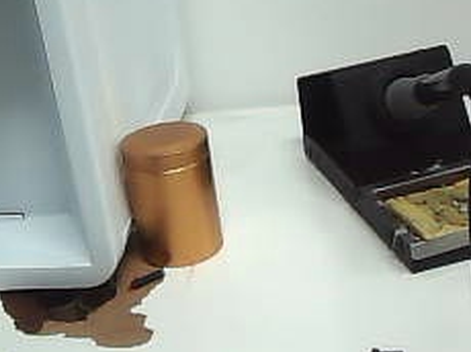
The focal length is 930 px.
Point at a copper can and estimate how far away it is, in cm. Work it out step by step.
Position in the image: (164, 156)
Opposite edges: (160, 123), (182, 265)
Size in the image = √((182 - 160)² + (265 - 123)²) = 144 px
True size ≈ 7.3 cm
Distance from the camera = focal length × true size / size in the image = 930 × 7.3 / 144 = 47.1 cm
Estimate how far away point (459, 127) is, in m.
0.496
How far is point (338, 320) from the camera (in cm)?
41.0
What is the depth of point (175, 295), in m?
0.448
